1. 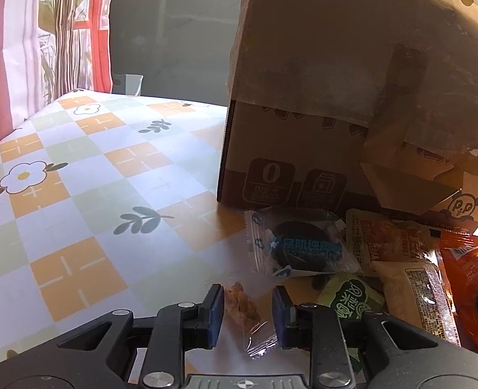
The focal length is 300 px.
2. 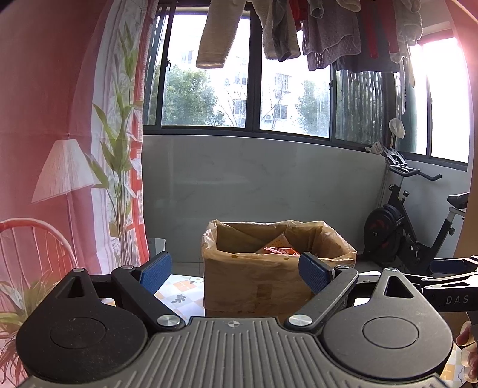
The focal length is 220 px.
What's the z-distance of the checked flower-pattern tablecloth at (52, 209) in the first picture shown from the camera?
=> Somewhere near 21.8 cm.
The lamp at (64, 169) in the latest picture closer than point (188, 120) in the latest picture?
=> yes
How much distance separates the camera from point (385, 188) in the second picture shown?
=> Around 181.5 cm.
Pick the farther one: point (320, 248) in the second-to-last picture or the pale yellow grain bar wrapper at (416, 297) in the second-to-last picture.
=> Point (320, 248) in the second-to-last picture is the farther one.
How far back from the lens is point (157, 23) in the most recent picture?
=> Around 136.1 cm.
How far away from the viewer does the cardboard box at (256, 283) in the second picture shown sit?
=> About 39.1 cm from the camera.
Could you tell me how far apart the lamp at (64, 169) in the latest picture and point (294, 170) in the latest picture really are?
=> Around 156.4 cm.
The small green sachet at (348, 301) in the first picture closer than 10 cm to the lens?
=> no
